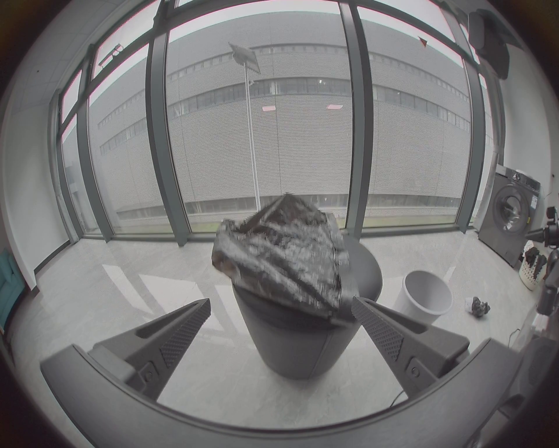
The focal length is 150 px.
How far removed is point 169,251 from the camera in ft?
3.47

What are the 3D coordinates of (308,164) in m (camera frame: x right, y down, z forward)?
(0.205, -0.422, 1.004)

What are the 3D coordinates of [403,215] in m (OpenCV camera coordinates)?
(1.114, -0.083, 1.112)

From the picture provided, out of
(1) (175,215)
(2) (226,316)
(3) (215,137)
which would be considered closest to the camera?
(2) (226,316)

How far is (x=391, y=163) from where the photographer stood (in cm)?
93.2

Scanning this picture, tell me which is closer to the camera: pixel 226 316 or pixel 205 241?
pixel 226 316

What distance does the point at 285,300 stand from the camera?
197 millimetres

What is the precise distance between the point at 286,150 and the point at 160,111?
105.0 cm

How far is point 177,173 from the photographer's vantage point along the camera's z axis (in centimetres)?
104.3

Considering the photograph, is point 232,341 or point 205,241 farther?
point 205,241

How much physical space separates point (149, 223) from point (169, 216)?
1.512 feet

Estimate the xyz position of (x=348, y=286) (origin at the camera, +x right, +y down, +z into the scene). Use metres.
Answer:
(0.101, 0.091, 0.201)

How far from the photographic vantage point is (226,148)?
38.16 inches

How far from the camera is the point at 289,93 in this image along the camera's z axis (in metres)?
0.79

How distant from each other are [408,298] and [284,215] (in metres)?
0.52

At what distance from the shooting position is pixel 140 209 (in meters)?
1.18

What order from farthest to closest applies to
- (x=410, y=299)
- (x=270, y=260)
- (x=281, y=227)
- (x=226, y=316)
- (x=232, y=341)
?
1. (x=226, y=316)
2. (x=232, y=341)
3. (x=410, y=299)
4. (x=281, y=227)
5. (x=270, y=260)

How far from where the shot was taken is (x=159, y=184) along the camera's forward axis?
968 millimetres

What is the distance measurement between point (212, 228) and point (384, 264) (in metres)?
1.35

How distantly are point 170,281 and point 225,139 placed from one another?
1013mm

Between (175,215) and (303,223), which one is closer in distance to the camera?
(303,223)

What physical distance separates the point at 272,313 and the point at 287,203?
0.780 ft

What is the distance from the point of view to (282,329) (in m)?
0.20
